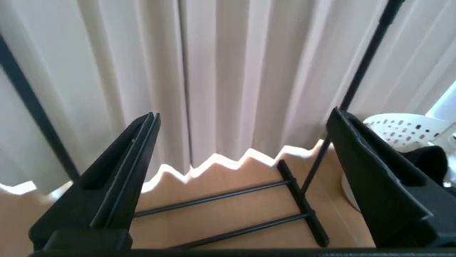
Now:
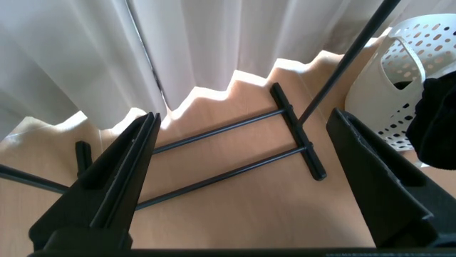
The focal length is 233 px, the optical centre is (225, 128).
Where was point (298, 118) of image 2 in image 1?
[300, 187]
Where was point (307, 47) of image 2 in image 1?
[308, 135]
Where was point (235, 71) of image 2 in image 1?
[249, 148]
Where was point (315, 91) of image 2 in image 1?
hidden
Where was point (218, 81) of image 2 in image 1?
[233, 151]
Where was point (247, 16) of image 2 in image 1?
[260, 107]
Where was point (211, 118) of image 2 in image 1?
[227, 184]
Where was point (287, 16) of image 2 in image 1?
[289, 109]
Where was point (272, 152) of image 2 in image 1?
[279, 216]
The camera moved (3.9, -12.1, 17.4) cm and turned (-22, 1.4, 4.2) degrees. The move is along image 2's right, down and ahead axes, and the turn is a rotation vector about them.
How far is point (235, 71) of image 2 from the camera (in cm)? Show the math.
Match in image 1: (249, 148)
Lens distortion: small
Without the rotation = (249, 148) rotated by (22, -1.4, -4.2) degrees = (242, 55)
Parallax in y = 55 - 71 = -16 px
Pixels from centre = 55 - 128 = -73 px
Depth = (focal length × move down - pixels from centre × move ahead) / parallax = (233 × (-12.1) - (-73) × 17.4) / (-16) = (-2819.3 - (-1270.2)) / (-16) = -1549.1 / (-16) = 96.8 cm
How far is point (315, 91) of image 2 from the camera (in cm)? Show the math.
Match in image 1: hidden, so can't triangulate
Estimated depth ≈ 96.6 cm
